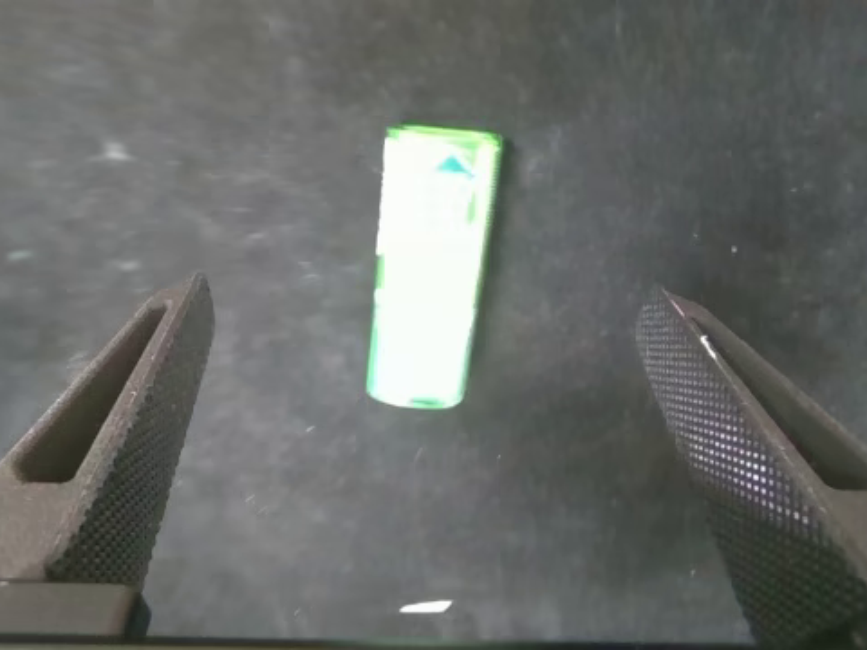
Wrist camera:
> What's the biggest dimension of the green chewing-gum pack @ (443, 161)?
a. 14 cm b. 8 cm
b
